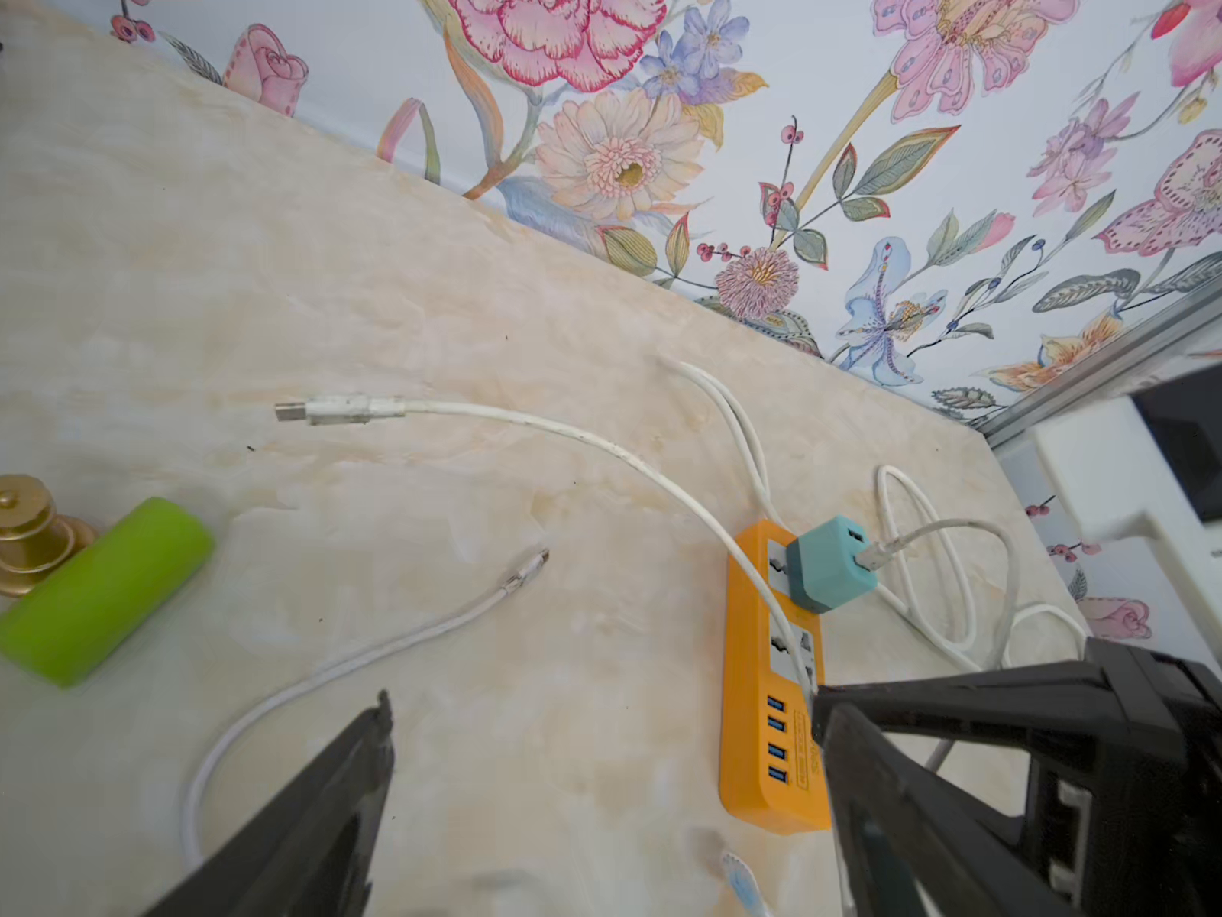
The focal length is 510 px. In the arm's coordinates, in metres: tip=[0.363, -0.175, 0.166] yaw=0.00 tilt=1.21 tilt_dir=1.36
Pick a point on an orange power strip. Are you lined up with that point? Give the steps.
Orange power strip: pixel (774, 788)
Spot straight below the gripper: (422, 820)
Gap right in the picture: about 0.153 m
Gap up in the picture: about 0.015 m
Picture right, in the arm's axes = (cos(yaw), sin(yaw)) = (cos(0.00), sin(0.00)) = (1.000, 0.000)
Picture up, in the arm's axes = (-sin(yaw), cos(yaw)) = (0.000, 1.000)
Move = gap right * picture right + gap up * picture up = 0.153 * (1.000, 0.000) + 0.015 * (0.000, 1.000) = (0.153, 0.015) m
Target = tip + move = (0.363, -0.175) + (0.153, 0.015) = (0.516, -0.160) m
Distance to move = sqrt(0.153^2 + 0.015^2) = 0.154 m
Lined up (within 0.02 m)? 0.154 >= 0.02, so no
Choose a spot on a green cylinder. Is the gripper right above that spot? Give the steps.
Green cylinder: pixel (66, 625)
Spot straight below the gripper: (422, 820)
Gap right in the picture: about -0.128 m
Gap up in the picture: about 0.041 m
Picture right, in the arm's axes = (cos(yaw), sin(yaw)) = (cos(0.00), sin(0.00)) = (1.000, 0.000)
Picture up, in the arm's axes = (-sin(yaw), cos(yaw)) = (0.000, 1.000)
Move = gap right * picture right + gap up * picture up = -0.128 * (1.000, 0.000) + 0.041 * (0.000, 1.000) = (-0.128, 0.041) m
Target = tip + move = (0.363, -0.175) + (-0.128, 0.041) = (0.235, -0.134) m
Distance to move = sqrt((-0.128)^2 + 0.041^2) = 0.134 m
Lined up (within 0.02 m)? 0.134 >= 0.02, so no
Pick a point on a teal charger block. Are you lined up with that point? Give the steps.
Teal charger block: pixel (829, 581)
Spot straight below the gripper: (422, 820)
Gap right in the picture: about 0.193 m
Gap up in the picture: about 0.111 m
Picture right, in the arm's axes = (cos(yaw), sin(yaw)) = (cos(0.00), sin(0.00)) = (1.000, 0.000)
Picture up, in the arm's axes = (-sin(yaw), cos(yaw)) = (0.000, 1.000)
Move = gap right * picture right + gap up * picture up = 0.193 * (1.000, 0.000) + 0.111 * (0.000, 1.000) = (0.193, 0.111) m
Target = tip + move = (0.363, -0.175) + (0.193, 0.111) = (0.556, -0.064) m
Distance to move = sqrt(0.193^2 + 0.111^2) = 0.223 m
Lined up (within 0.02 m)? 0.223 >= 0.02, so no
